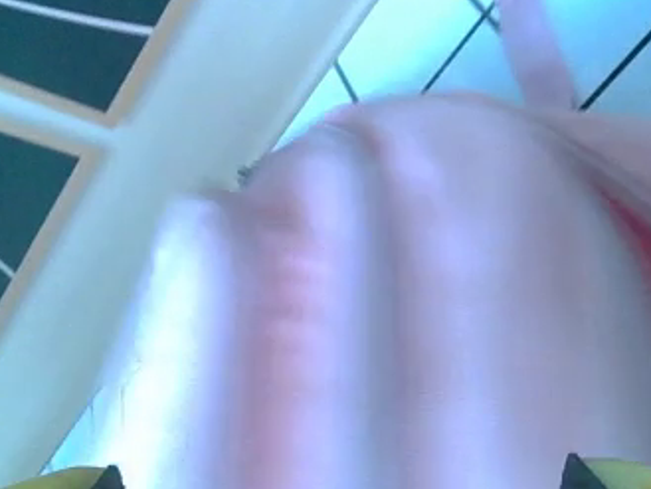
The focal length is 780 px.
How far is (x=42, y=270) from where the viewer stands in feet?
2.104

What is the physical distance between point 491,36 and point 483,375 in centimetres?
26.0

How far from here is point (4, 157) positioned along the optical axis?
562 mm

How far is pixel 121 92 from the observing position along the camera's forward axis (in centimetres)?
55.1

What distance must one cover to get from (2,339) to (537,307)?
0.574m

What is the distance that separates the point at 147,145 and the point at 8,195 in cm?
11.1

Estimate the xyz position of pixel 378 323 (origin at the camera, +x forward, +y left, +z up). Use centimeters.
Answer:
(22.9, -1.6, -2.3)

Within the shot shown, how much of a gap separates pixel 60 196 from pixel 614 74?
1.368ft

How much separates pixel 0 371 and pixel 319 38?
16.54 inches

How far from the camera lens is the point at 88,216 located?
61.6 cm

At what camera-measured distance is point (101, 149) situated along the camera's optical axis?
0.579m

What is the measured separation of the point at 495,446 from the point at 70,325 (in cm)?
55.4

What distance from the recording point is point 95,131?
56.7 cm

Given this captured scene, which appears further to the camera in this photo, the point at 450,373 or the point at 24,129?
the point at 24,129

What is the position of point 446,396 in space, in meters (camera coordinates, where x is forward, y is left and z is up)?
(0.215, -0.033, -0.041)

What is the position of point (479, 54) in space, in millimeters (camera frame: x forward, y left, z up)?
(427, -85, 105)

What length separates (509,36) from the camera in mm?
412

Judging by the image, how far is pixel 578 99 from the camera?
36.5 centimetres

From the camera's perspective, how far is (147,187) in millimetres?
610
